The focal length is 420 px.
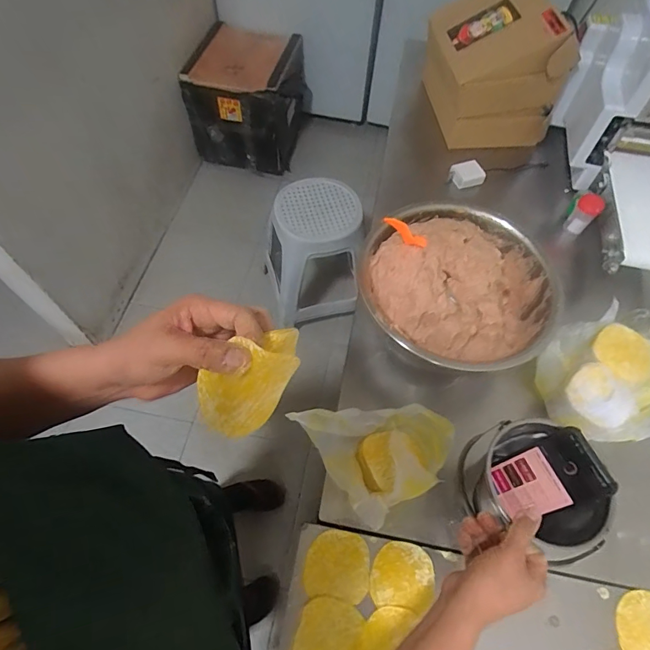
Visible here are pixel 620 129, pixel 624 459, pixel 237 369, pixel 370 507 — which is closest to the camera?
pixel 237 369

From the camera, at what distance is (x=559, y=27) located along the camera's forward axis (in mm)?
745

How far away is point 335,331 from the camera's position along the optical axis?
1.600 m

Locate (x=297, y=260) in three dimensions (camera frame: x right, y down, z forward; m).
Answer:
(-0.085, -0.197, 1.285)

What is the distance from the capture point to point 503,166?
37.83 inches

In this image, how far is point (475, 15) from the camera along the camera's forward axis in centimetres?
82.8

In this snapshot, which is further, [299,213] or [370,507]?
[299,213]

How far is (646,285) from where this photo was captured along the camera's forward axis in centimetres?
74.2

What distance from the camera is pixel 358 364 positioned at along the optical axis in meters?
0.686

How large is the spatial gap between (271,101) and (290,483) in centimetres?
150.4

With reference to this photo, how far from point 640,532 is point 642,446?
119mm

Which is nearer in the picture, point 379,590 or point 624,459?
point 379,590

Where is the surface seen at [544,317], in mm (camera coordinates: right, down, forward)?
(312, -11, 601)

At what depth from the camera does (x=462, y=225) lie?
63.6 centimetres

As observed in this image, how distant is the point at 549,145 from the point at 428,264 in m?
0.571

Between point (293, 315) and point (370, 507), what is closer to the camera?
point (370, 507)

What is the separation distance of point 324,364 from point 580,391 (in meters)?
1.060

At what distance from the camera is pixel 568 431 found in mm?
478

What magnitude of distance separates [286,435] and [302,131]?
1674mm

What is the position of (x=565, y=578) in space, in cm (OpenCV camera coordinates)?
(30.1, 31.7, 52.9)

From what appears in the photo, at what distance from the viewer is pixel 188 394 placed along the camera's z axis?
1489 mm

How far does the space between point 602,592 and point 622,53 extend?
83.9 centimetres

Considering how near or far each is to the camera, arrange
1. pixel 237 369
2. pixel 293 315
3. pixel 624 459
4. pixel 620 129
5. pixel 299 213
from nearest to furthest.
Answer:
pixel 237 369 → pixel 624 459 → pixel 620 129 → pixel 299 213 → pixel 293 315
